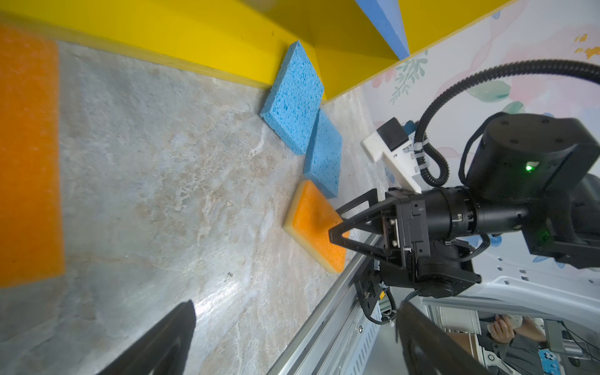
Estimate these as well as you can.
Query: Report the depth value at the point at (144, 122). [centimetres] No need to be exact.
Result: Around 16 centimetres.
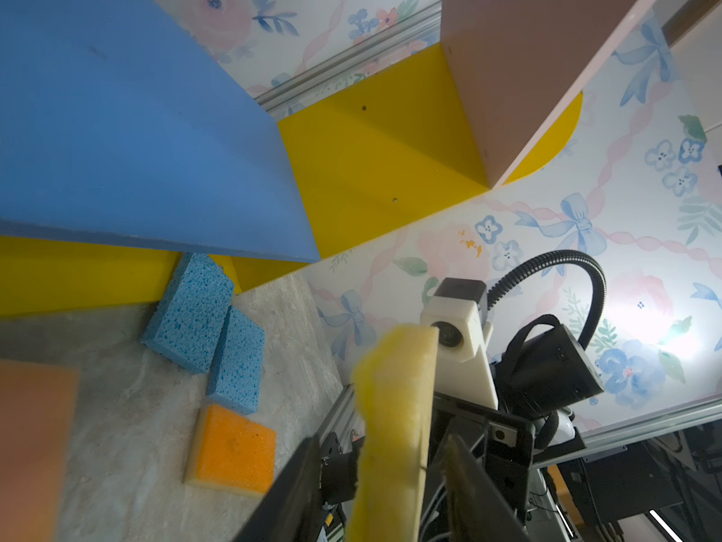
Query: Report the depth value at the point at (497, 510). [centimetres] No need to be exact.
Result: Around 6 centimetres.
